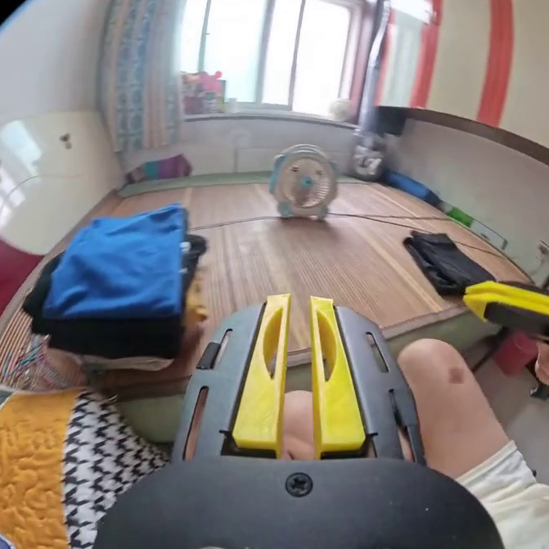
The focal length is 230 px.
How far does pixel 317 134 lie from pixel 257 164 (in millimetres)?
634

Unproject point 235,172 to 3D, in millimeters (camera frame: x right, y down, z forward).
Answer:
(-363, -921, 1989)

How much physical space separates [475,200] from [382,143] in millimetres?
1043

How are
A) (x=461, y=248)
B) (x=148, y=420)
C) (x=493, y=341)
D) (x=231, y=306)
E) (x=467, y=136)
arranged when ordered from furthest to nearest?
(x=467, y=136)
(x=461, y=248)
(x=493, y=341)
(x=231, y=306)
(x=148, y=420)

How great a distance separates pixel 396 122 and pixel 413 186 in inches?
26.61

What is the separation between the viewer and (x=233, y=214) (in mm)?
1156

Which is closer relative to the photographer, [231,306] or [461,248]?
[231,306]

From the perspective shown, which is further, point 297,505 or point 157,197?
point 157,197

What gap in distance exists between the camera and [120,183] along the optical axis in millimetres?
1629

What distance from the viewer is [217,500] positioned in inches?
1.42

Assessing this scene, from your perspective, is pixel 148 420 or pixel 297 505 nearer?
pixel 297 505

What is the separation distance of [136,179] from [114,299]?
1903 mm

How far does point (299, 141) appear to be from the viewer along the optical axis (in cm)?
195.8

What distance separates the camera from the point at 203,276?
733mm

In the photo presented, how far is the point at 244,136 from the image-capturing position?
72.78 inches

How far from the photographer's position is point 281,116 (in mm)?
1823

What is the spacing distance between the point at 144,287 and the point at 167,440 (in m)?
0.334

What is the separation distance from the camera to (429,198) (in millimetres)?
1616

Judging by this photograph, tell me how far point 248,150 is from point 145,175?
0.916m

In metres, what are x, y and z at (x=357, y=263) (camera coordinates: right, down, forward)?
(0.310, -0.049, 0.827)

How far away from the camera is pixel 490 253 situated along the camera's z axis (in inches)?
39.82

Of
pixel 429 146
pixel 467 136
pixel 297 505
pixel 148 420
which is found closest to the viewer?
pixel 297 505

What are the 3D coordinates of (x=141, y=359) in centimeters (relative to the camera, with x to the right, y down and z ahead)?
(-28.5, 16.7, 42.3)
